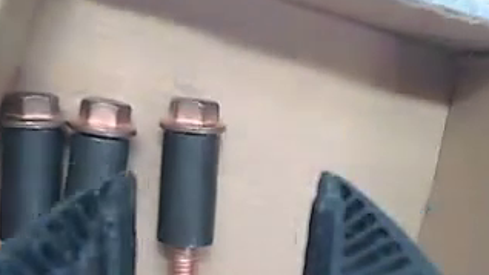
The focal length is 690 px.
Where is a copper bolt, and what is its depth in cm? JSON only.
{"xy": [106, 119], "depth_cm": 20.2}
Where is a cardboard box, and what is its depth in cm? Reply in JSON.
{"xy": [411, 97], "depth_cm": 23.1}
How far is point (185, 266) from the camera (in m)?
0.216
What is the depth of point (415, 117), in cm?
23.1
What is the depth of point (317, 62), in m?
0.227
